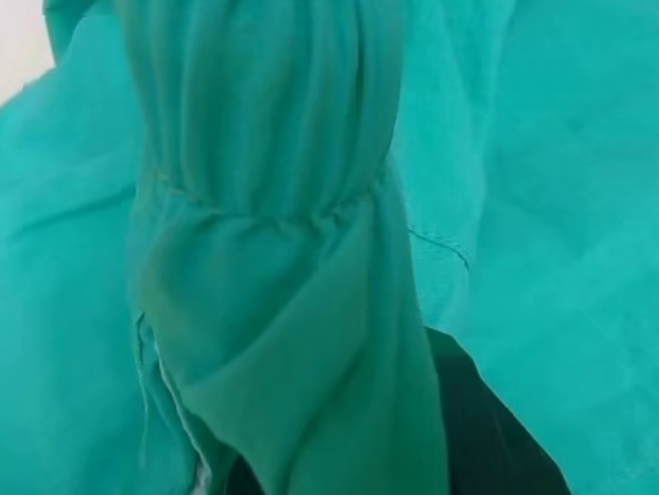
> How far away does point (195,224) sit from the point where this was shot?
62 millimetres
> How much is the distance from point (195,224) to point (219,210)?
3 millimetres
> Measure the straight-line distance from point (68,370) to point (81,483).
21 millimetres
> Does the camera see point (32,126) at a greater distance than point (81,483)?
yep
> What is the Euclidean distance between point (596,347) and point (32,126)?
135 millimetres
